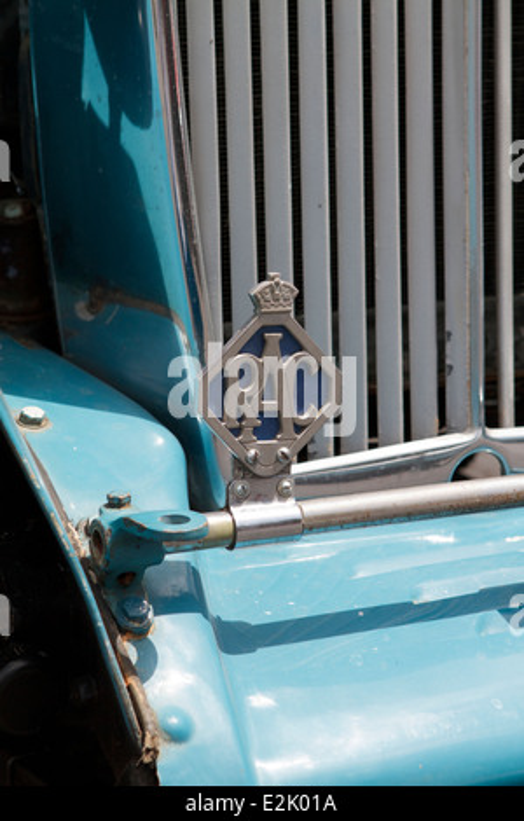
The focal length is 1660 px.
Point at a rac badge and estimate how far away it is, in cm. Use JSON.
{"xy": [269, 385], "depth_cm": 108.8}
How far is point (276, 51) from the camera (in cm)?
129.1
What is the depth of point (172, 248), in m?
1.222
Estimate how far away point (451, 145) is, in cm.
133.0
